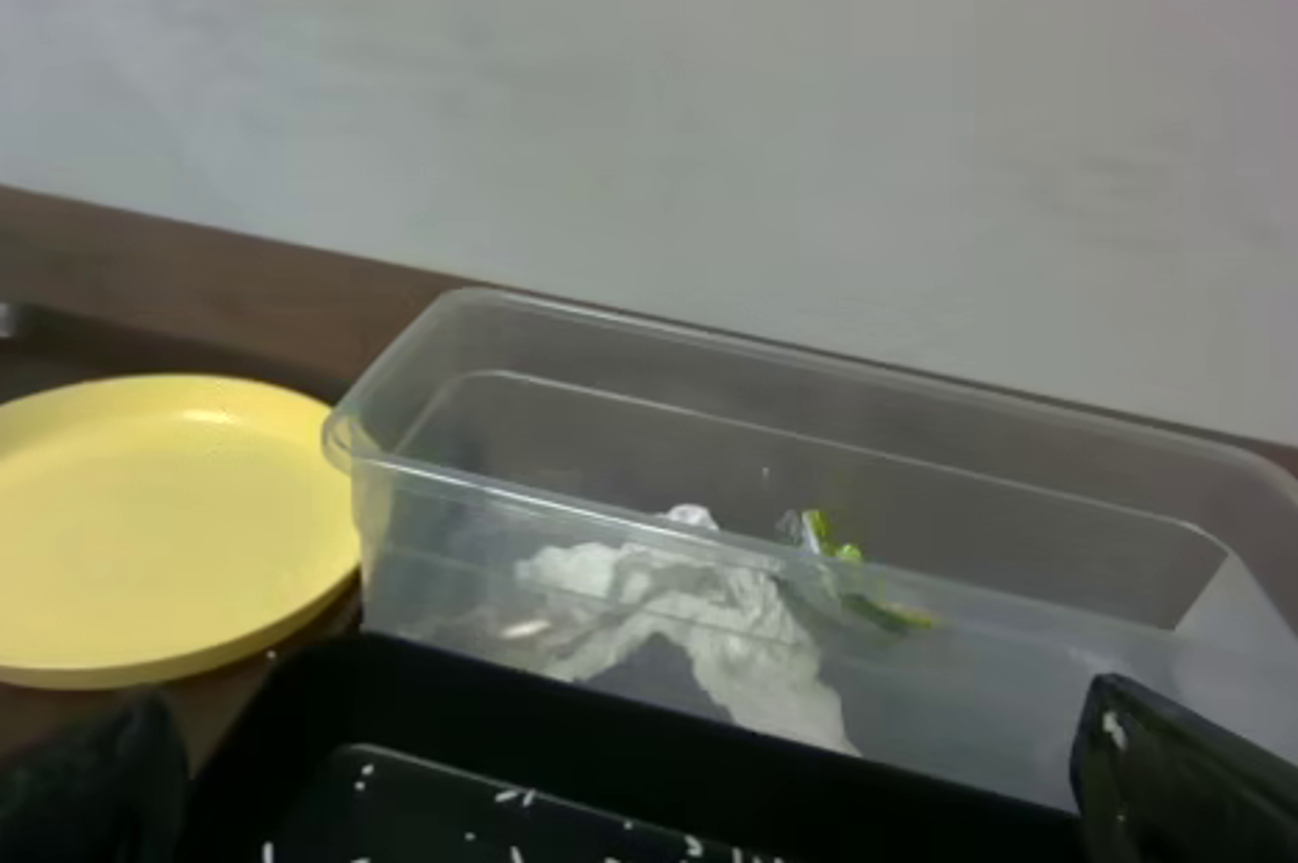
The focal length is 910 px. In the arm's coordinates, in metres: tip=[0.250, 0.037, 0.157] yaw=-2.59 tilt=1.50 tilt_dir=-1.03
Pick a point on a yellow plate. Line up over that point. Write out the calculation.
Yellow plate: pixel (101, 541)
Going straight down, the gripper lands: below the image
Offset right in the image ≈ -0.181 m
Offset up in the image ≈ 0.215 m
Image right, in the arm's axes = (cos(yaw), sin(yaw)) = (cos(-2.59), sin(-2.59)) = (-0.852, -0.524)
Image up, in the arm's axes = (-sin(yaw), cos(yaw)) = (0.524, -0.852)
Move = offset right × image right + offset up × image up = -0.181 × (-0.852, -0.524) + 0.215 × (0.524, -0.852) = (0.267, -0.088) m
Target = tip + move = (0.250, 0.037) + (0.267, -0.088) = (0.517, -0.051) m
Length of the move = √(0.267² + (-0.088)²) = 0.281 m
Lined up to begin with (within 0.02 m)? 0.281 ≥ 0.02, so no
